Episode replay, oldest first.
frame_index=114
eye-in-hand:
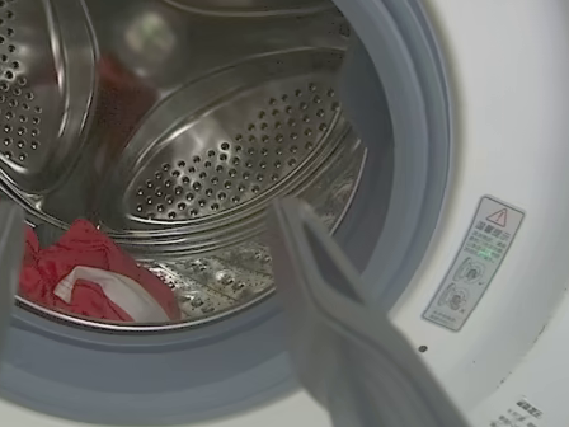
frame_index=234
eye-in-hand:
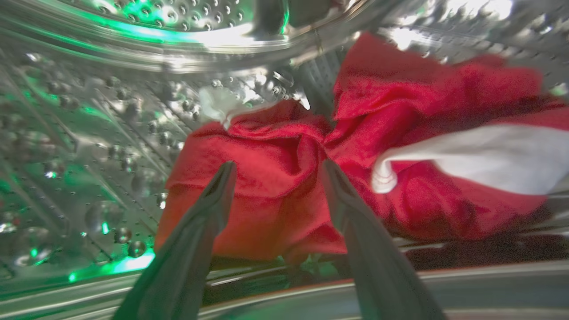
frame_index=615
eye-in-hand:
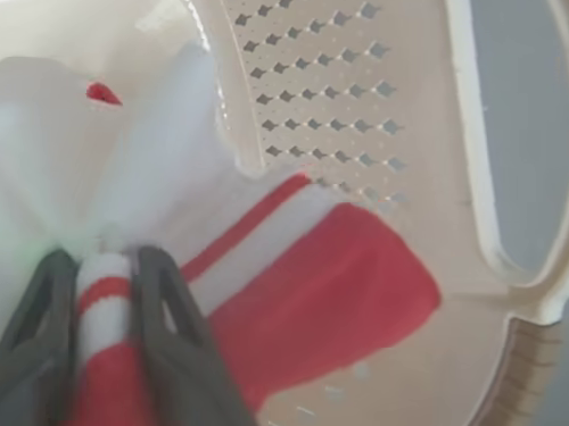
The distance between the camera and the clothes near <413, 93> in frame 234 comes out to 14.9 cm.
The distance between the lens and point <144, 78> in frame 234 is 24.4 cm.
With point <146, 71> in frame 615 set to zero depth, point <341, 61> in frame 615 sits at -3.9 cm.
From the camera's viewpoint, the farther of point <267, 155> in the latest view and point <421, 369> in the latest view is point <267, 155> in the latest view.
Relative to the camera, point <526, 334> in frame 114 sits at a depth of 38.7 cm.
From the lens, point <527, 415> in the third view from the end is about 41.1 cm away.
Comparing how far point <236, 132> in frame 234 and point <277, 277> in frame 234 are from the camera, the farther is point <236, 132> in frame 234.
